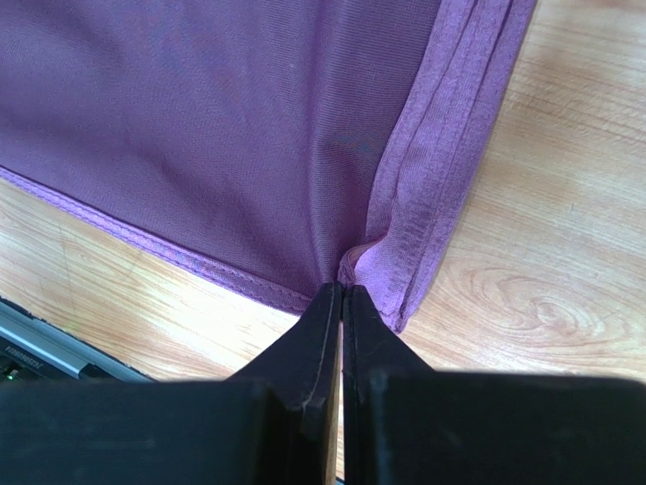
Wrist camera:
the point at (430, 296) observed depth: 18 cm
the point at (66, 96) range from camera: 20 cm
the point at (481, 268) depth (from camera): 16 cm
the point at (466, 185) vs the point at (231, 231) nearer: The point at (466, 185)
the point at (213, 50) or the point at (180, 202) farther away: The point at (180, 202)
